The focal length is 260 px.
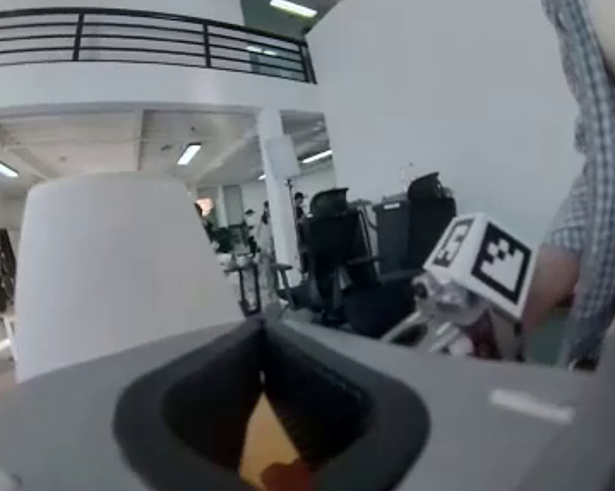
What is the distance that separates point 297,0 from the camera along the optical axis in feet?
10.143

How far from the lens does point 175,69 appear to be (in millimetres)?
1958

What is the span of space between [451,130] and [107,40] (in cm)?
342.2

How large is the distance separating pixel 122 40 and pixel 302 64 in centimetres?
234.7

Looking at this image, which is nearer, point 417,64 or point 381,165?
point 417,64

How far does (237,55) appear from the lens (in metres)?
2.495

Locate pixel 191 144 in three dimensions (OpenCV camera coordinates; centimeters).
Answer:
(-167.4, -146.0, 328.1)

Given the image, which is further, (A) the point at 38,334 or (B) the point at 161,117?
(B) the point at 161,117

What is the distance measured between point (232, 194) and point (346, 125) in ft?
9.221

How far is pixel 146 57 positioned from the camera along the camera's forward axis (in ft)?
6.138

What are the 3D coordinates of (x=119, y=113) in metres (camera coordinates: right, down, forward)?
(-1.913, -1.325, 1.953)

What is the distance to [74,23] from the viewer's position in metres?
1.307

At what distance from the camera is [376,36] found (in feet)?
6.902

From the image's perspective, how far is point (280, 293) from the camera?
6.546 feet

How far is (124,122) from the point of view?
88.68 inches

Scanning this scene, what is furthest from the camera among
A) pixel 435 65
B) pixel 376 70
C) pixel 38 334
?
pixel 376 70

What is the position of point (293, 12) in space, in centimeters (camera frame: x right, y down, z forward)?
(-3.4, -361.4, 306.0)

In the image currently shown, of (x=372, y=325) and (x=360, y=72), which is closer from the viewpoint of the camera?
(x=372, y=325)

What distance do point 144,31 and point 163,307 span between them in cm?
327.1

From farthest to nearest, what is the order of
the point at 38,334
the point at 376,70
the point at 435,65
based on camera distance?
the point at 376,70 > the point at 435,65 > the point at 38,334

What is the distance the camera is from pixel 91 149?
8.793 ft

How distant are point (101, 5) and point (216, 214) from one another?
12.761 ft

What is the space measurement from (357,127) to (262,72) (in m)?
1.398
